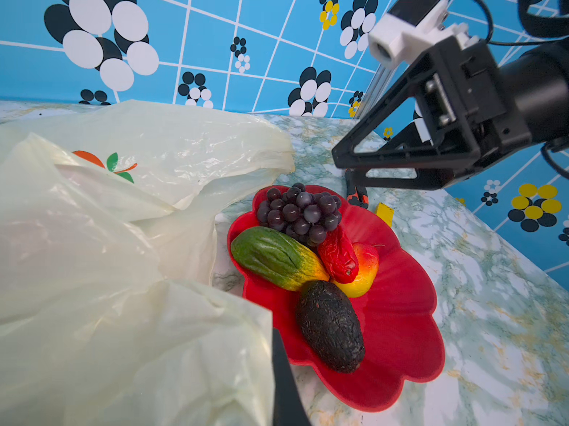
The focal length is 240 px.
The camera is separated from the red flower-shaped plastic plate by 24 centimeters.
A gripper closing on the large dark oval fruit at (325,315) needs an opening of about 5 centimeters.
